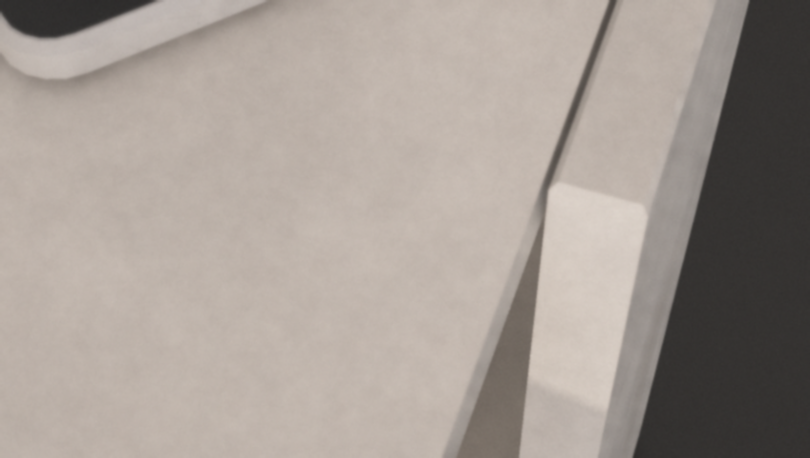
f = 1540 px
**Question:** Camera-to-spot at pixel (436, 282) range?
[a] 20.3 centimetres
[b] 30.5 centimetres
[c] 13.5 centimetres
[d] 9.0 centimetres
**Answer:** [a]

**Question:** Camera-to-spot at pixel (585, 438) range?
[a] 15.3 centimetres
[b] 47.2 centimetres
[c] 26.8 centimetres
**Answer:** [c]

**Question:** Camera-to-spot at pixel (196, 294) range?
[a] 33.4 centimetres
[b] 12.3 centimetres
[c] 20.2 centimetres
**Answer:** [c]

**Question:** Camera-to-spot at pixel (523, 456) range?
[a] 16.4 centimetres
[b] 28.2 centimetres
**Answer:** [b]

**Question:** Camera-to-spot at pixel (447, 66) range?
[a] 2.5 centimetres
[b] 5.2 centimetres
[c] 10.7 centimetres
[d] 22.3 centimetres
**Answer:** [d]

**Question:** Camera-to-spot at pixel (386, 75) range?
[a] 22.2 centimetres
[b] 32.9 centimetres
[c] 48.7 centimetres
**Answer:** [a]

